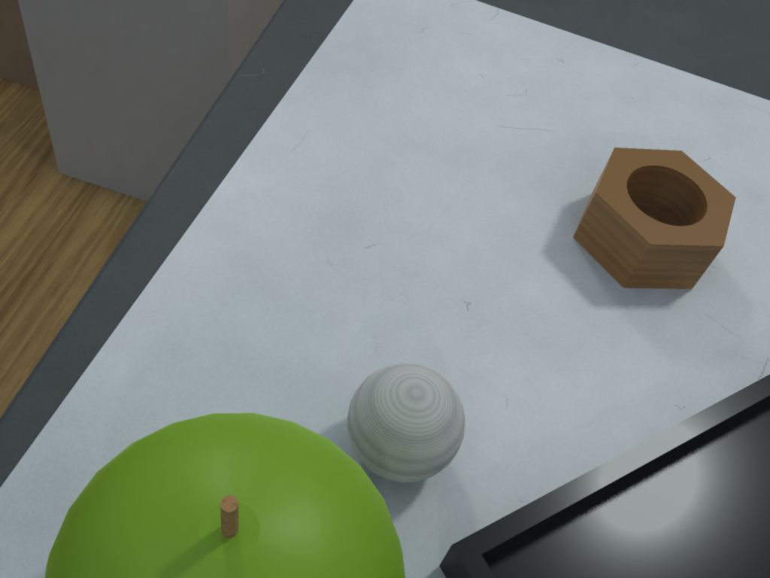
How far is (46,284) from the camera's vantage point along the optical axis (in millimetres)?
1313

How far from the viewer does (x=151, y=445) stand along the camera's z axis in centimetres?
13.7

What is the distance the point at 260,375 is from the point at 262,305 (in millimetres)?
22

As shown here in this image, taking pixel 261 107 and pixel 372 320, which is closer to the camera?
pixel 372 320

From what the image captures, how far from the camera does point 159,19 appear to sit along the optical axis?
113.2cm

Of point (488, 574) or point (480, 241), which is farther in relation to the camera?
point (480, 241)

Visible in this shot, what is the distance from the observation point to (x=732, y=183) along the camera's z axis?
277mm

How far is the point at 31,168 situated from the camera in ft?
4.773

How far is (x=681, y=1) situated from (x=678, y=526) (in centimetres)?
24.3

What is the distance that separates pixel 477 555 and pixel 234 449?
0.066 m

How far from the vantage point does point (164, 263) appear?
0.728 ft

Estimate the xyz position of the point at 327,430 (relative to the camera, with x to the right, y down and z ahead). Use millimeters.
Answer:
(-14, 35, 199)

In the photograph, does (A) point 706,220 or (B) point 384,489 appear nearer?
(B) point 384,489

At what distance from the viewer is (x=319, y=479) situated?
0.133m

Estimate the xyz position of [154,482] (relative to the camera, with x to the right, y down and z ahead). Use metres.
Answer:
(-0.036, 0.030, 0.128)

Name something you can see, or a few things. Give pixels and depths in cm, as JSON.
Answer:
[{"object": "ball", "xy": [406, 422], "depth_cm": 17.4}]

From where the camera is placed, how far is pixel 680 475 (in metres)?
0.202
